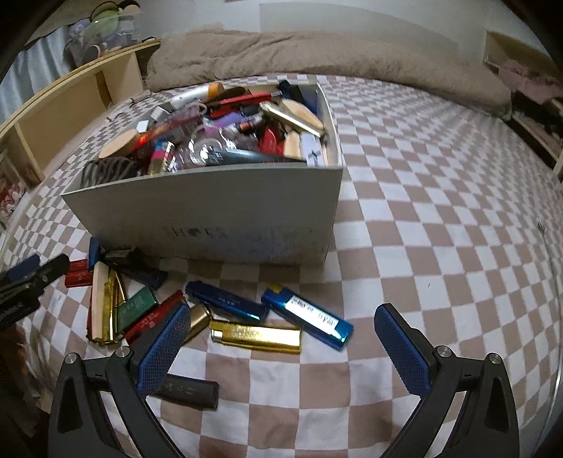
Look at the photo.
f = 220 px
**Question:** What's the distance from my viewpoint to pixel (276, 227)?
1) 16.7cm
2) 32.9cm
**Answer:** 1)

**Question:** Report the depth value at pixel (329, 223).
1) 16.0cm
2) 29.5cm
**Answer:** 1)

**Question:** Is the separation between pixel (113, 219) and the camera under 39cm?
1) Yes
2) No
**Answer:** 1)

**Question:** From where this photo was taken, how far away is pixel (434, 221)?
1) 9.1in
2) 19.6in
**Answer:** 1)

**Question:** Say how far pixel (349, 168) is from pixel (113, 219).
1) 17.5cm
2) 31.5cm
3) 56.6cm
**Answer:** 2)

